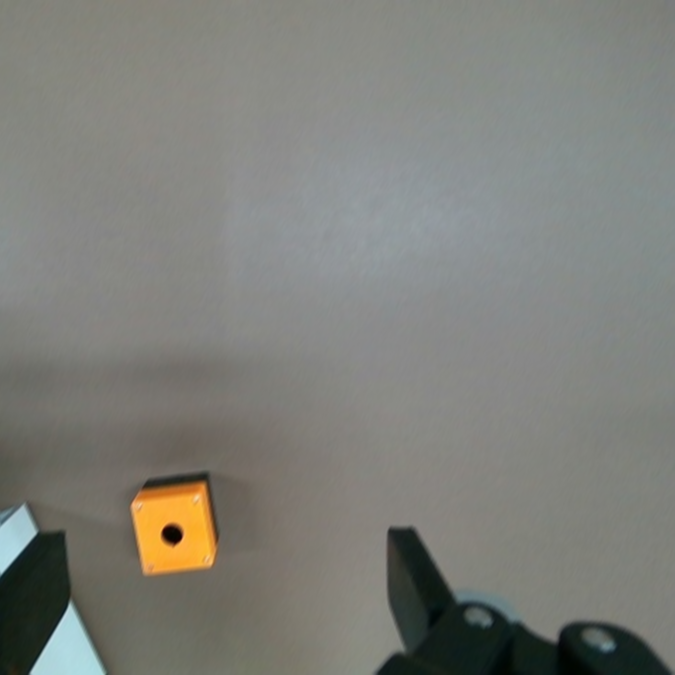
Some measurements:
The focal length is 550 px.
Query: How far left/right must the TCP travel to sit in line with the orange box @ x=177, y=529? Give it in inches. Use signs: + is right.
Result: -2.9
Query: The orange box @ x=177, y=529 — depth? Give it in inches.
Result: 22.0
